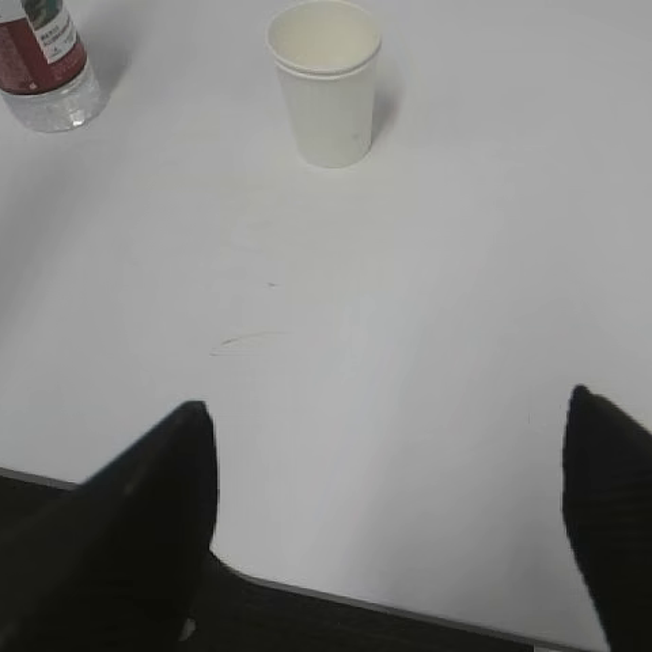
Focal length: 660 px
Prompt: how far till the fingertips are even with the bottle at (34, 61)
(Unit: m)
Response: About 0.373 m.

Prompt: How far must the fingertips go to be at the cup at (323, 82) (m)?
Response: About 0.327 m.

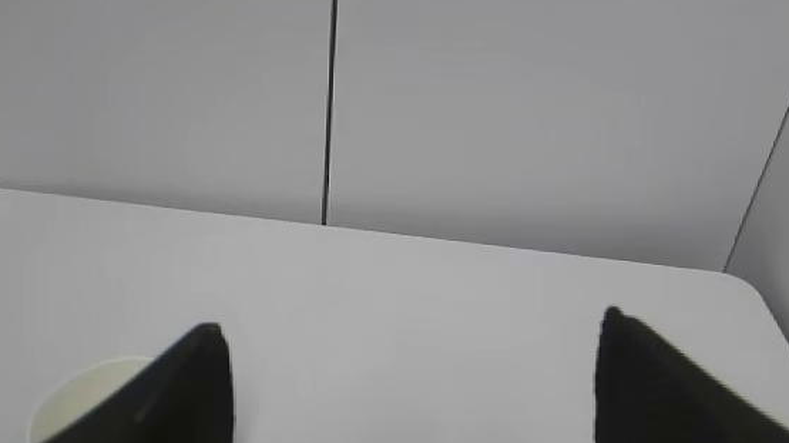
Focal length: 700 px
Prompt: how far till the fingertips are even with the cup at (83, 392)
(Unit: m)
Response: About 0.164 m.

